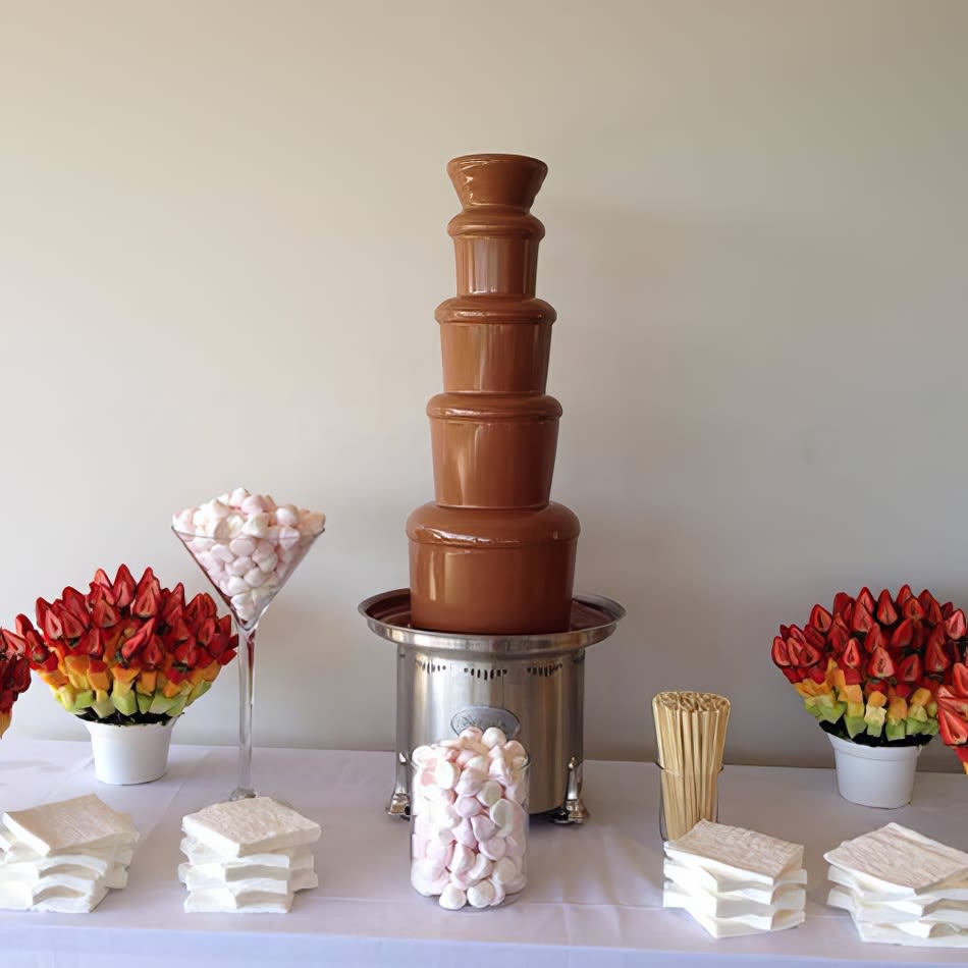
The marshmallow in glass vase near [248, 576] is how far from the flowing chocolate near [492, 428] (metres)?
0.45 m.
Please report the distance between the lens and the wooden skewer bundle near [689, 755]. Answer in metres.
2.49 m.
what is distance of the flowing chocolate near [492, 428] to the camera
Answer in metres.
2.61 m.
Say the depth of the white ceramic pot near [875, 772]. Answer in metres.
2.71 m.
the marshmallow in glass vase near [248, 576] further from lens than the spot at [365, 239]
No.
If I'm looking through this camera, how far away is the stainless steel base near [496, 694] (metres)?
2.58 m.
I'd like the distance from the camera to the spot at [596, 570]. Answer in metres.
3.04 m.
